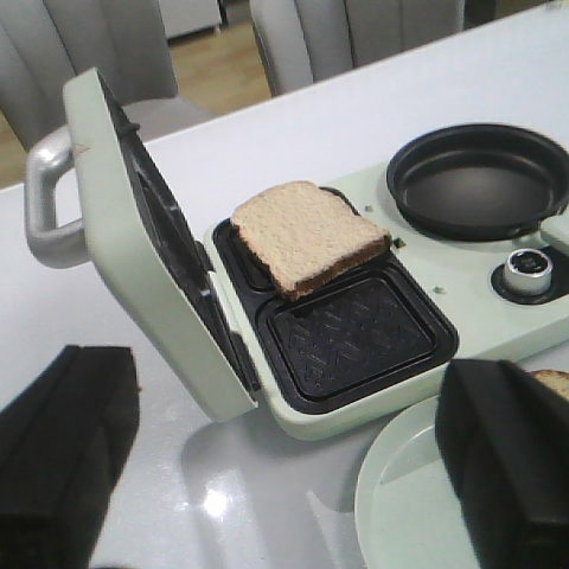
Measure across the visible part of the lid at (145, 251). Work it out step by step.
Real size ≈ 24.5 cm
Edges: (64, 97), (233, 415)
Size in the image = √((233 - 64)² + (415 - 97)²) = 360 px
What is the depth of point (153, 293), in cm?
28.4
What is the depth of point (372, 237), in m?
0.49
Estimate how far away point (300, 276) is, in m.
0.47
